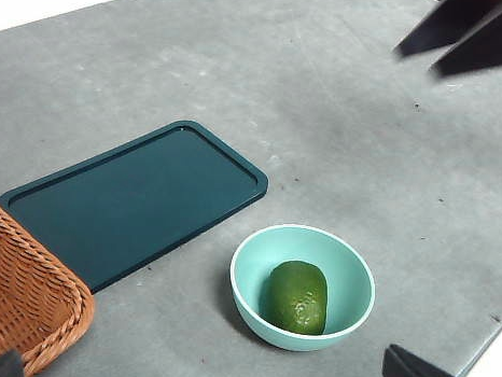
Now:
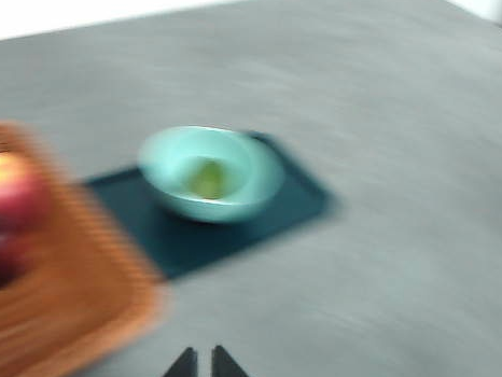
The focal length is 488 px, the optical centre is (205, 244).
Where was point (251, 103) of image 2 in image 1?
[177, 93]
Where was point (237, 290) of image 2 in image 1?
[182, 283]
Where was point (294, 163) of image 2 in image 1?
[226, 148]
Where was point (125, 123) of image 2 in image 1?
[48, 127]
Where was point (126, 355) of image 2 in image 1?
[74, 368]
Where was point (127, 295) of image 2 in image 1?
[66, 306]
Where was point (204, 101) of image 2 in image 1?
[128, 96]
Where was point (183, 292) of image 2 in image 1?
[127, 294]
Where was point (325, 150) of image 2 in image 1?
[256, 131]
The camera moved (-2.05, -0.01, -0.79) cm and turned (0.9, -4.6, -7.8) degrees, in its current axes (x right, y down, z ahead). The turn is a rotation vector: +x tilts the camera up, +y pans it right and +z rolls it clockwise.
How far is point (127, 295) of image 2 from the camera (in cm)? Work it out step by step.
In image 1: (66, 306)
Lens distortion: small
Without the rotation = (66, 306) rotated by (-0.9, 4.6, 7.8) degrees = (100, 296)
Parallax in x = 100 - 127 = -27 px
Pixels from centre = 100 - 205 = -105 px
Depth = (focal length · move right - pixels from centre · move ahead) / parallax = (488 · (-2.05) - (-105) · (-0.79)) / (-27) = (-1000.4 - 82.95) / (-27) = -1083.35 / (-27) = 40.1 cm
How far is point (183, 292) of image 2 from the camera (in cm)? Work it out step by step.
In image 1: (127, 294)
Lens distortion: small
Without the rotation = (127, 294) rotated by (-0.9, 4.6, 7.8) degrees = (160, 293)
Parallax in x = 160 - 183 = -23 px
Pixels from centre = 160 - 205 = -45 px
Depth = (focal length · move right - pixels from centre · move ahead) / parallax = (488 · (-2.05) - (-45) · (-0.79)) / (-23) = (-1000.4 - 35.55) / (-23) = -1035.95 / (-23) = 45.0 cm
